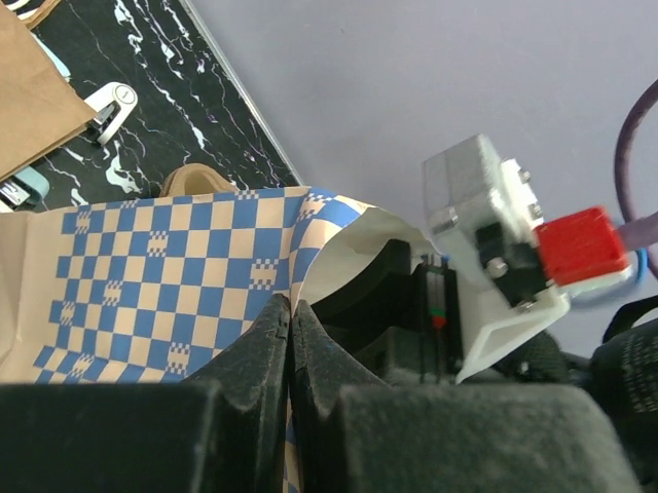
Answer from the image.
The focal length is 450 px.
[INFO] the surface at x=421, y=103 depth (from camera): 56.6 cm
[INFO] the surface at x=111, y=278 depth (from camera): 22.6 cm
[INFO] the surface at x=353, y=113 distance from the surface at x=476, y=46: 17.3 cm
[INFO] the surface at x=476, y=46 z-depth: 50.6 cm
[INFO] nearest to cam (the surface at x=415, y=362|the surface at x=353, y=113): the surface at x=415, y=362
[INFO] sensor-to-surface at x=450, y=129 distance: 56.9 cm
